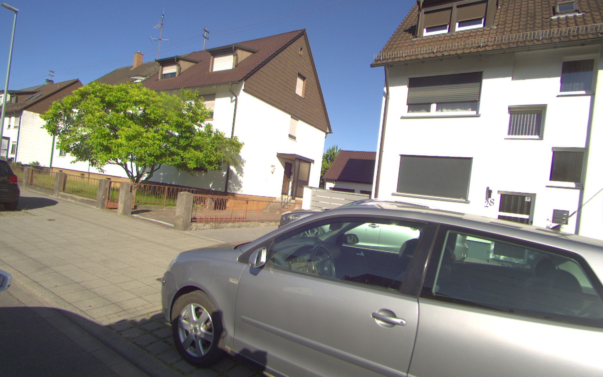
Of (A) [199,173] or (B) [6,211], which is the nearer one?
(B) [6,211]

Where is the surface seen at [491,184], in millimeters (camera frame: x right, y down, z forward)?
(5923, -367, 9709)

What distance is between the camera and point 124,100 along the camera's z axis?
39.4 ft

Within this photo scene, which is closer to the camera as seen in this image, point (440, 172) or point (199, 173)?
point (440, 172)

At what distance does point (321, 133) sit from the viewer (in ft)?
74.5

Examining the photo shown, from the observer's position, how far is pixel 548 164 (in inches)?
358

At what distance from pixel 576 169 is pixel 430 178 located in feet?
12.8

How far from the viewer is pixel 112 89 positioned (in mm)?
12006

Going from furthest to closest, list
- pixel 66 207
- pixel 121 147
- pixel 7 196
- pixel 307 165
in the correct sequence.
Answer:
pixel 307 165, pixel 121 147, pixel 66 207, pixel 7 196

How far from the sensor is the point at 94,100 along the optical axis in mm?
11524

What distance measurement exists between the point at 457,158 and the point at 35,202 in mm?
14666

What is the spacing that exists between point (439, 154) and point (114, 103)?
43.5 feet

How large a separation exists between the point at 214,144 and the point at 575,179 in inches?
466

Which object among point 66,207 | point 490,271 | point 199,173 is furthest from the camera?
point 199,173

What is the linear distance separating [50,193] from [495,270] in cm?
1586

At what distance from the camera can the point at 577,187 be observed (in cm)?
880

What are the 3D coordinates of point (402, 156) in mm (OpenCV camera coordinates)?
(3616, -1394, 11211)

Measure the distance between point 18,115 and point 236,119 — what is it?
3206cm

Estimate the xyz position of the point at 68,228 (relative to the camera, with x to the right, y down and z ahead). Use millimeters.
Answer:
(-5561, 718, 7343)

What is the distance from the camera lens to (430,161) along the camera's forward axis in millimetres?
10743

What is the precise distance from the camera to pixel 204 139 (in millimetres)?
12186

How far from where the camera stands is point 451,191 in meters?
10.3

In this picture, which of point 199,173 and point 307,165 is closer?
point 199,173
